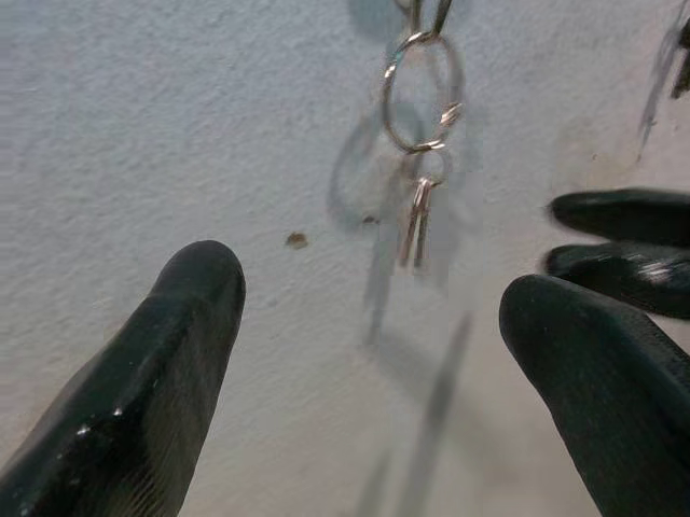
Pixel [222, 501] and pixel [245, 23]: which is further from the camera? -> pixel [222, 501]
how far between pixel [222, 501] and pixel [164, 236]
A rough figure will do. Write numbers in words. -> twelve centimetres
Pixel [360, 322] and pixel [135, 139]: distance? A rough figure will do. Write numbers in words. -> twelve centimetres
